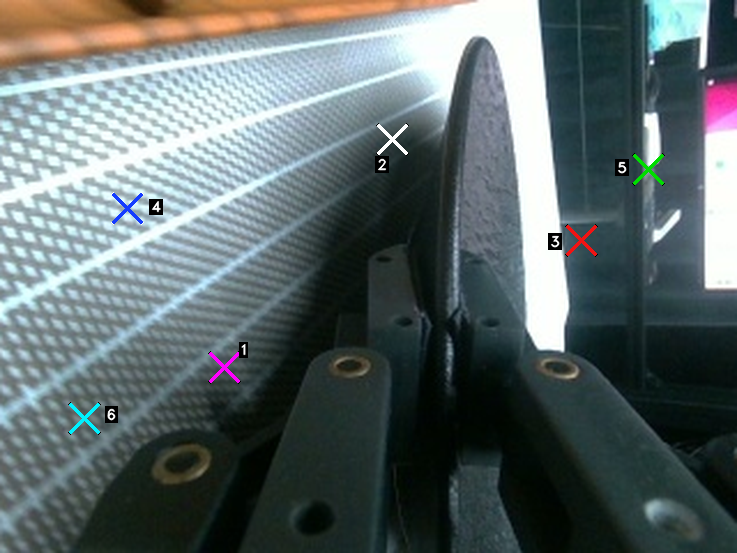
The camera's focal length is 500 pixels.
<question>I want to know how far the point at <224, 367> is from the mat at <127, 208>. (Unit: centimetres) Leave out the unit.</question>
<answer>3.6</answer>
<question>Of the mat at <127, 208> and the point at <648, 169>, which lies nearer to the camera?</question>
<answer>mat at <127, 208></answer>
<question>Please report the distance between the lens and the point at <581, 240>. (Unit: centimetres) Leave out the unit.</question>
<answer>173.7</answer>
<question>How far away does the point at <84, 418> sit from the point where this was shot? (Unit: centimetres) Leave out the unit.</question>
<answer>7.6</answer>
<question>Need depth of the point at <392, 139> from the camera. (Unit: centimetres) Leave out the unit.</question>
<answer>16.4</answer>
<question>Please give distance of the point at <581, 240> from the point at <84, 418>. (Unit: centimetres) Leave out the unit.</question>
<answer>184.7</answer>
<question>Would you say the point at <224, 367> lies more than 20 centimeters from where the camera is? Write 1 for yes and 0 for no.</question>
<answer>0</answer>
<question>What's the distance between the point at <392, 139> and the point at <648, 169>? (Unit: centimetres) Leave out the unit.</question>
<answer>124.1</answer>
